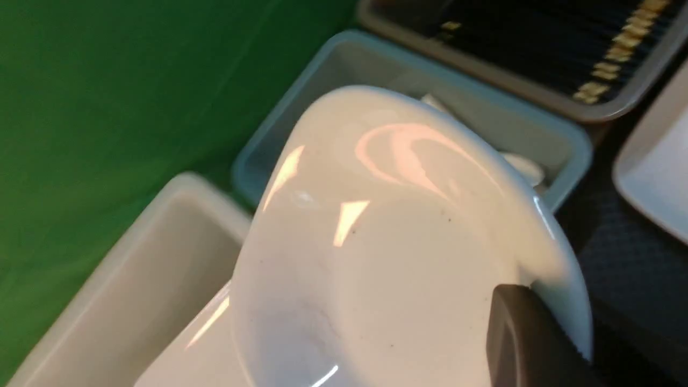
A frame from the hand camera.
depth to the small glossy white rounded-square dish at column 398, row 241 ... 157 millimetres
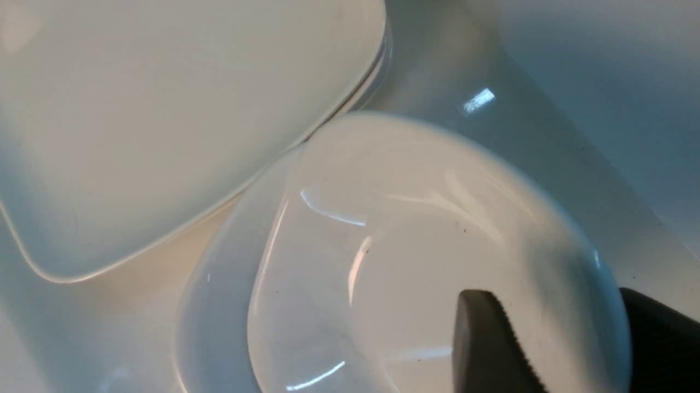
depth to the small white rounded-square dish at column 415, row 256 ... 164 millimetres
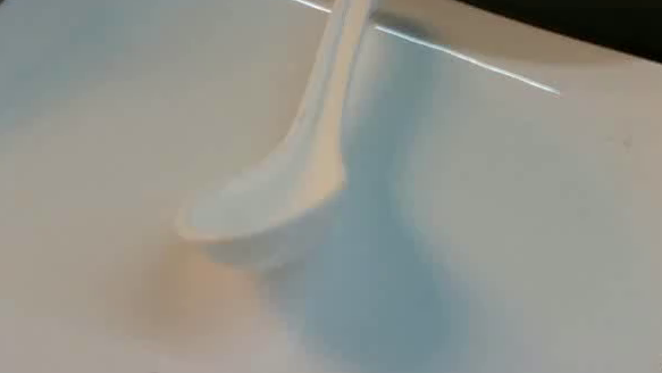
depth to the spoon at column 288, row 177 ... 315 millimetres
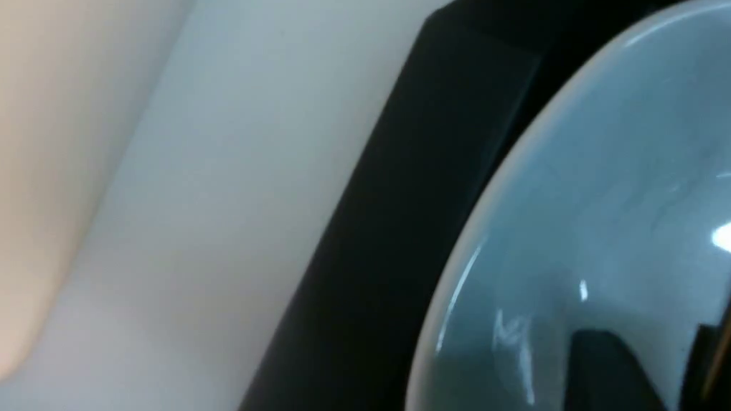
depth to the dish at column 623, row 156 ... 120 millimetres
